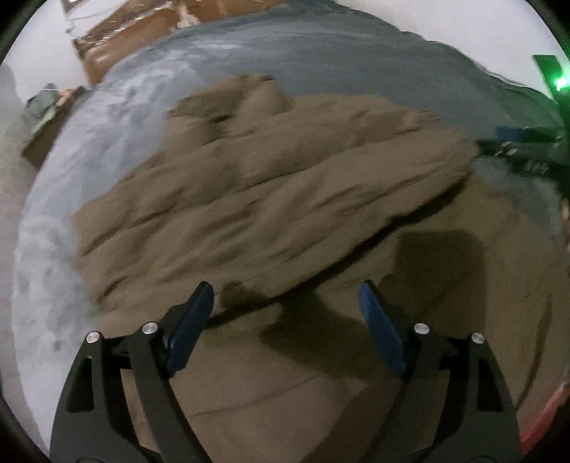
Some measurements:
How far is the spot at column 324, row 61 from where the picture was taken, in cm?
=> Its depth is about 47.7 cm.
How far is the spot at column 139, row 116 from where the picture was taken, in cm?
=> Its depth is about 47.0 cm.
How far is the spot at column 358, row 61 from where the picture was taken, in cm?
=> Its depth is about 47.2 cm.
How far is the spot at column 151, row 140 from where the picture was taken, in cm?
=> Its depth is about 39.3 cm.
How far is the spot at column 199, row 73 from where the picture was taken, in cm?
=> Its depth is about 55.2 cm.
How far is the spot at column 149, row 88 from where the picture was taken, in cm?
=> Its depth is about 57.3 cm.
